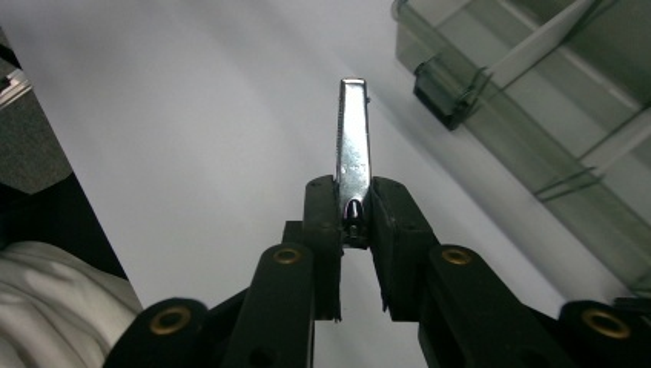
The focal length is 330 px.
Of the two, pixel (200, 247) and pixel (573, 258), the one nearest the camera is pixel (573, 258).
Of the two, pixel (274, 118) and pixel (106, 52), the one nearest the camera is pixel (274, 118).
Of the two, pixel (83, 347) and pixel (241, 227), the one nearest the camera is pixel (241, 227).
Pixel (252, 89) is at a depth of 7 in.
